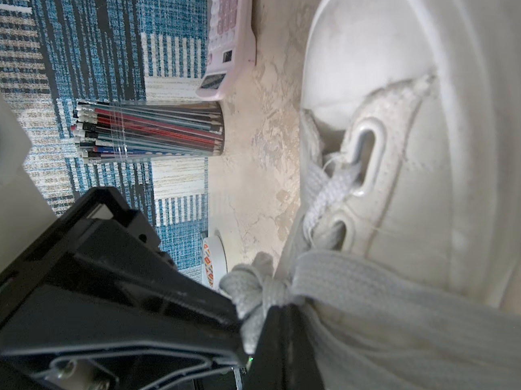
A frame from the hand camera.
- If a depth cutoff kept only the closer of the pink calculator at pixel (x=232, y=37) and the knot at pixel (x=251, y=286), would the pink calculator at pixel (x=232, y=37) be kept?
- No.
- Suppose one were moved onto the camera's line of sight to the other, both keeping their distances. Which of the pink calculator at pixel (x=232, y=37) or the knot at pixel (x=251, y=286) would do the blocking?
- The knot.
